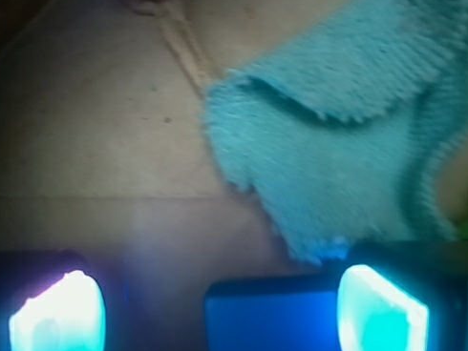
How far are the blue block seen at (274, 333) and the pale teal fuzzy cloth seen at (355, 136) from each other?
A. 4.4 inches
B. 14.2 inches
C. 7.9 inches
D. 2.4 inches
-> D. 2.4 inches
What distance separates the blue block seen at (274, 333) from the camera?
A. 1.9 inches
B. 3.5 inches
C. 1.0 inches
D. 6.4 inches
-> B. 3.5 inches
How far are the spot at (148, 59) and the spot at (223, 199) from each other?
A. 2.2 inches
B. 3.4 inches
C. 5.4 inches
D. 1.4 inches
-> A. 2.2 inches
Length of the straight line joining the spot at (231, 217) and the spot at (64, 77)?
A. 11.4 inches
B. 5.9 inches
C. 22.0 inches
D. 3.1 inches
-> D. 3.1 inches
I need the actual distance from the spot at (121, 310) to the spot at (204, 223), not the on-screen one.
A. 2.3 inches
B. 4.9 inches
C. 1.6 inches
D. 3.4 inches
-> C. 1.6 inches
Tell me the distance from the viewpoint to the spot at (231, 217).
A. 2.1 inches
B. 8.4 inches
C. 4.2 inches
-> C. 4.2 inches
